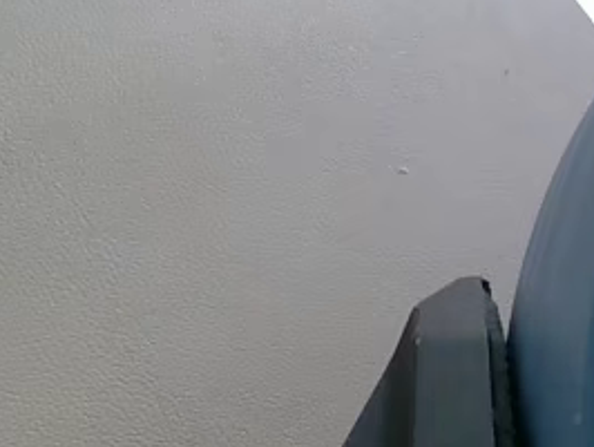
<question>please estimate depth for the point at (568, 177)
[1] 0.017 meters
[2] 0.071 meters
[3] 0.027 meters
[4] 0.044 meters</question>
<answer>[2]</answer>
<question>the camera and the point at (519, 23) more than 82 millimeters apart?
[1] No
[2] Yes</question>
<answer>[2]</answer>
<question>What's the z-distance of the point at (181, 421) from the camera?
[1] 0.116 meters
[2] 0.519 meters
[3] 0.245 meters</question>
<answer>[1]</answer>
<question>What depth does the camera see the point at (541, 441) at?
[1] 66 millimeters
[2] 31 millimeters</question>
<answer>[1]</answer>
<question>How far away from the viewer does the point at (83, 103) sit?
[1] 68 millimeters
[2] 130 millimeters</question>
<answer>[2]</answer>
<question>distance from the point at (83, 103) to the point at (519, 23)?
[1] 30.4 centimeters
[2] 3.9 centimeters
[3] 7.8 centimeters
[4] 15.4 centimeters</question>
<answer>[3]</answer>
